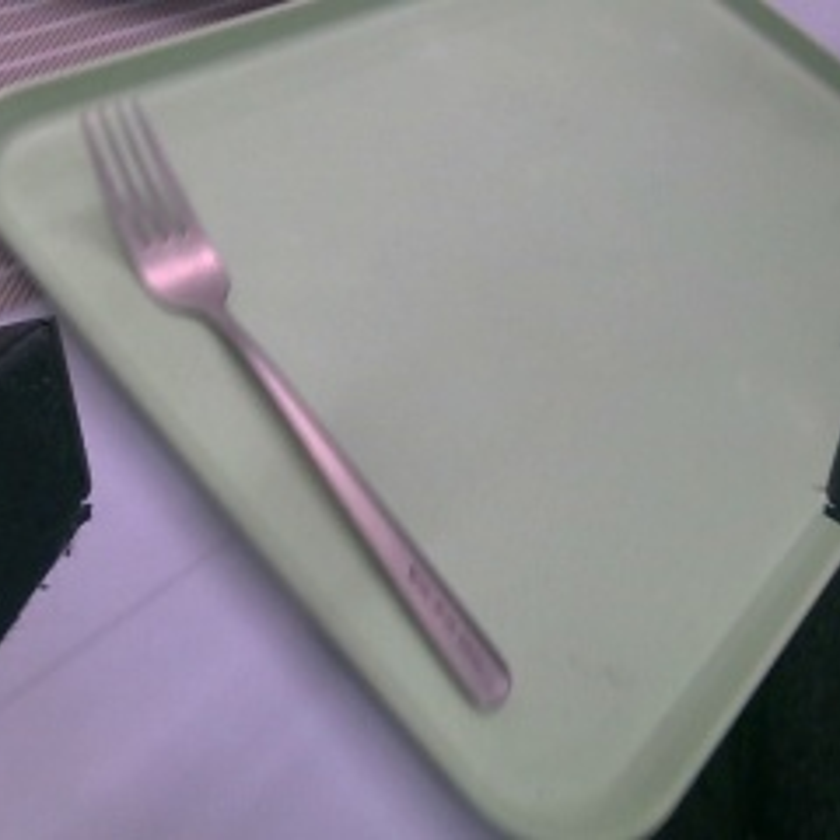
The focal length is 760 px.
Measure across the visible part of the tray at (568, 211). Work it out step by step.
Actual size ≈ 27.2 cm
Edge pixels: (151, 49), (830, 567)
Size in pixels = sqrt((830 - 151)^2 + (567 - 49)^2) = 854 px
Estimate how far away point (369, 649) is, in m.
0.181
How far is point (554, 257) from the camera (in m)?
0.268
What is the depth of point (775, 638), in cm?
20.6
